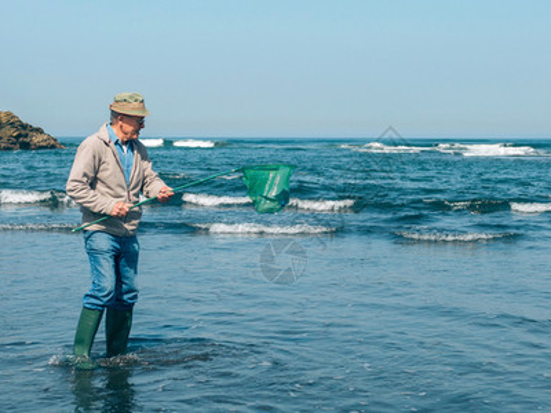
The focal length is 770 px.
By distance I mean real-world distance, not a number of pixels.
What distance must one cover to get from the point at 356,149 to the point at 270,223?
139 feet

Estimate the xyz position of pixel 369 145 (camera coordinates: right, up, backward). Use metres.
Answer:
(7.28, 4.72, -59.23)

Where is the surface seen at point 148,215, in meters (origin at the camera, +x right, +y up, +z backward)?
(-2.59, -0.18, -16.15)

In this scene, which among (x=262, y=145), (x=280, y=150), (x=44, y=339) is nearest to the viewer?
(x=44, y=339)

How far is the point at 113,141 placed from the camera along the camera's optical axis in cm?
495

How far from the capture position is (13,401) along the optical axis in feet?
14.7

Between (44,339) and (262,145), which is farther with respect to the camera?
(262,145)

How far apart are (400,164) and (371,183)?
10.7 m

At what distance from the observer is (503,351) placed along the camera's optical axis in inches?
213

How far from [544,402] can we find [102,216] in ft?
9.45

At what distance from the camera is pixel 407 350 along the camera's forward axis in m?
5.51

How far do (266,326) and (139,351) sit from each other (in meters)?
1.15

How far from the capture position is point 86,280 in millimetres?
8505

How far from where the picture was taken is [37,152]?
56.2 m

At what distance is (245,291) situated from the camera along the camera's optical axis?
25.9 ft

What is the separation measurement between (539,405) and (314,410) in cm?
128

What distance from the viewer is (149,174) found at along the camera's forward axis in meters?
5.29

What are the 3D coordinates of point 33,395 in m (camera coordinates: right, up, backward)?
(-1.38, -1.09, -4.57)

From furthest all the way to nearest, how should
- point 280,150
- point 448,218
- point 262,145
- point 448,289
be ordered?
point 262,145, point 280,150, point 448,218, point 448,289

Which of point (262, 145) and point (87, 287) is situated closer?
point (87, 287)

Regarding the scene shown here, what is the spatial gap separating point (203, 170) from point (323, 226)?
20.9 metres

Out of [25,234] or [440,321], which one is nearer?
[440,321]

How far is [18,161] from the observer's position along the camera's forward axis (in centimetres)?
4047
